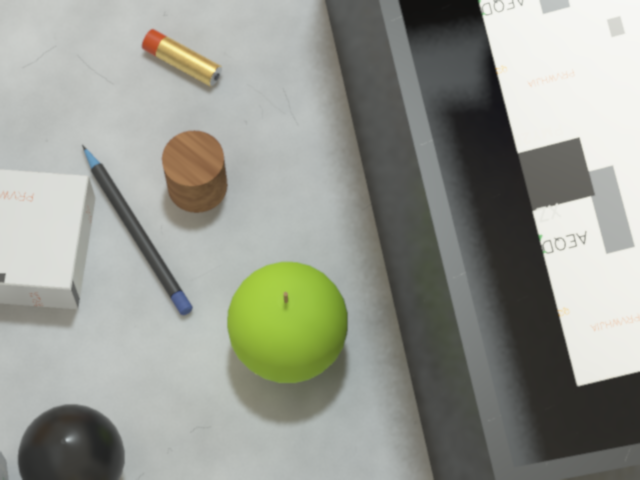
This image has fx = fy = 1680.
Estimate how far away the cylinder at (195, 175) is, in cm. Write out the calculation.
Actual size ≈ 4.9 cm
Edges: (187, 131), (203, 211)
Size in the image = √((203 − 187)² + (211 − 131)²) = 82 px
Depth = focal length × actual size ÷ size in the image = 1680 × 4.9 ÷ 82 = 100.4 cm
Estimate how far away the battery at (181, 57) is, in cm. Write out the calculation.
Actual size ≈ 5.2 cm
Edges: (144, 37), (218, 77)
Size in the image = √((218 − 144)² + (77 − 37)²) = 84 px
Depth = focal length × actual size ÷ size in the image = 1680 × 5.2 ÷ 84 = 104.0 cm
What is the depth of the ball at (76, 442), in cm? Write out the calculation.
Actual size ≈ 5.3 cm
Edges: (20, 442), (122, 442)
Size in the image = 122 − 20 = 102 px
Depth = focal length × actual size ÷ size in the image = 1680 × 5.3 ÷ 102 = 87.3 cm
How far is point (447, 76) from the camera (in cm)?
102.0
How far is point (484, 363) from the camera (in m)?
0.714
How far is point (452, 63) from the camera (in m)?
1.023
